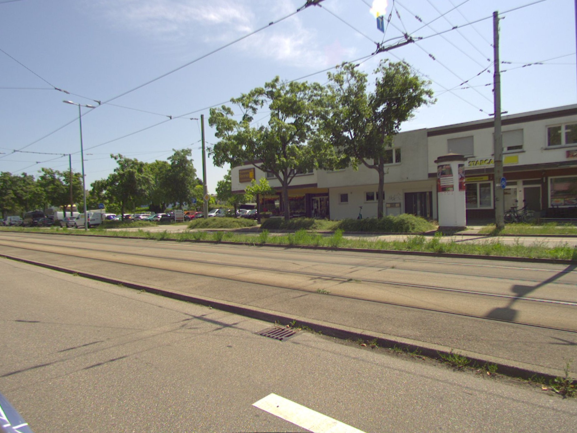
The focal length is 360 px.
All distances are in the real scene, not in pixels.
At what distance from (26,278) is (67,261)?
2.82 m

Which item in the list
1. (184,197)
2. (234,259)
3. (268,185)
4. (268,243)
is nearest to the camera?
(234,259)

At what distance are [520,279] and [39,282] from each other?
1077 centimetres

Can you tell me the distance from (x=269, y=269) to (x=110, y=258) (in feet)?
22.9

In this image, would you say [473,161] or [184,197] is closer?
[473,161]

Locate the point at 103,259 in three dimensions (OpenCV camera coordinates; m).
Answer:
(-6.52, 1.47, 12.47)

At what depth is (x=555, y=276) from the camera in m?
7.29

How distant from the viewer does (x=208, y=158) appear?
28.1m

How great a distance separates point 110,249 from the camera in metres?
16.0

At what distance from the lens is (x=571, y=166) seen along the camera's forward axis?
2210 centimetres

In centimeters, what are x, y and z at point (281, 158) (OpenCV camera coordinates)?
(-58, -426, 2727)

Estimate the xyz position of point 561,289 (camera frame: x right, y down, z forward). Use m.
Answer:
(4.53, 1.17, 6.14)

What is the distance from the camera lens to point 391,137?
2681 centimetres

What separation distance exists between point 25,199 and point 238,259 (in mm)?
67246

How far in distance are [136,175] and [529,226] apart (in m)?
39.8

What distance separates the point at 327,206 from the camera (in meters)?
36.0

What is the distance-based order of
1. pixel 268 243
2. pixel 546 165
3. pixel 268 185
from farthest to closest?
pixel 268 185 > pixel 546 165 > pixel 268 243

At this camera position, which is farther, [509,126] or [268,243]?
[509,126]

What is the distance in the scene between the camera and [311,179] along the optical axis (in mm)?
34231

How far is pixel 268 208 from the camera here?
41.8m

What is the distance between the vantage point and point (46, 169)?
57852 millimetres

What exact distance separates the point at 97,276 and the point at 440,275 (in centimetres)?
818

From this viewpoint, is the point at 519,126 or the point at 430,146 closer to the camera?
the point at 519,126
